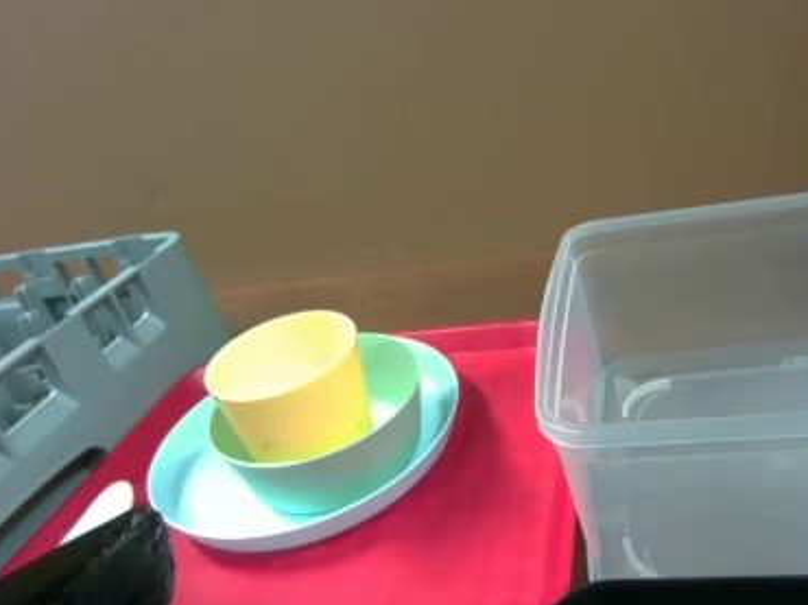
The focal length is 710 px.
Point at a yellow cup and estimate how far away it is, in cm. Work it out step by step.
Location: (287, 385)
Edge pixels: (224, 411), (360, 365)
Size in the image = √((360 − 224)² + (411 − 365)²) = 144 px
Actual size ≈ 6.6 cm
Depth = focal length × actual size / size in the image = 710 × 6.6 / 144 = 32.5 cm
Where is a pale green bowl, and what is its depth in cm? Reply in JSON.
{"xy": [322, 483], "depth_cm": 34.6}
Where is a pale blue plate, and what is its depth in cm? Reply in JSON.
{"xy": [208, 505], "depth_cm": 38.9}
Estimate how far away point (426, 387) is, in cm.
42.0
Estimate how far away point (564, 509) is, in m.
0.34
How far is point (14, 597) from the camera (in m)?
0.07
